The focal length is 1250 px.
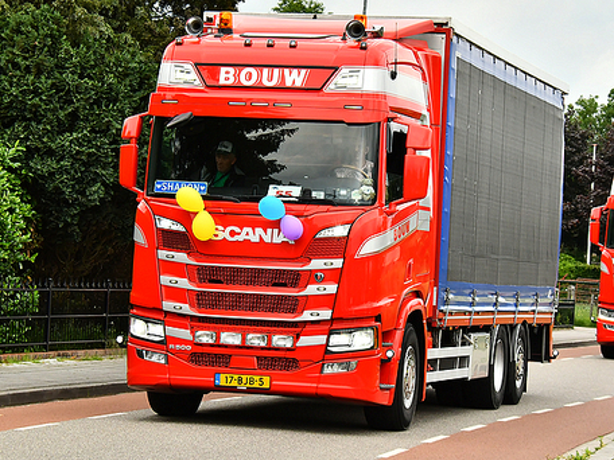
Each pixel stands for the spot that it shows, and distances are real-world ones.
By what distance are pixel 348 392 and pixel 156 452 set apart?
2.12 m

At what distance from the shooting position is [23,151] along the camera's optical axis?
70.3 ft

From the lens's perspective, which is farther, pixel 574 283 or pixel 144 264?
pixel 574 283

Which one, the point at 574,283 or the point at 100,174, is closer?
the point at 100,174

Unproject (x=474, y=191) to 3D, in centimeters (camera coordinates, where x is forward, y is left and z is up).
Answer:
(1466, -196, 45)

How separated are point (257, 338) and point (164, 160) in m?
1.94

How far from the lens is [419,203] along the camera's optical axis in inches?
504

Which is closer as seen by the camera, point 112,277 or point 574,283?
point 112,277

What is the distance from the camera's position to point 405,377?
12.5 metres

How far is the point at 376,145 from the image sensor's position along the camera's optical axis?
1178cm

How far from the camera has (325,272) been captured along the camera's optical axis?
37.5 feet

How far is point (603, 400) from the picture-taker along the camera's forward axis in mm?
18176

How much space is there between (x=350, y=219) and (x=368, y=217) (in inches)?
7.4

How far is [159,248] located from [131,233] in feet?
40.3

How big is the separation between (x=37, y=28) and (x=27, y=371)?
8.32 metres

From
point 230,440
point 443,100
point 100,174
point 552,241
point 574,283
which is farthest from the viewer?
point 574,283

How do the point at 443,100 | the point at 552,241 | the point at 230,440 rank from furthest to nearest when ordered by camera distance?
1. the point at 552,241
2. the point at 443,100
3. the point at 230,440

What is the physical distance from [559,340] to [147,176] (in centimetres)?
2513

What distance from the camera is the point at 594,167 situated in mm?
78310

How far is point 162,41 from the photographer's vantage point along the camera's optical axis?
34.3 m

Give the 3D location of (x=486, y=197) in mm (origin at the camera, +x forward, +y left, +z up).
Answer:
(15196, -2176, 399)

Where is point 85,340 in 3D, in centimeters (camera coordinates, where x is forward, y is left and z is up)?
(2077, 367, -184)

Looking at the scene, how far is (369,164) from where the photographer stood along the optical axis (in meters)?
11.7
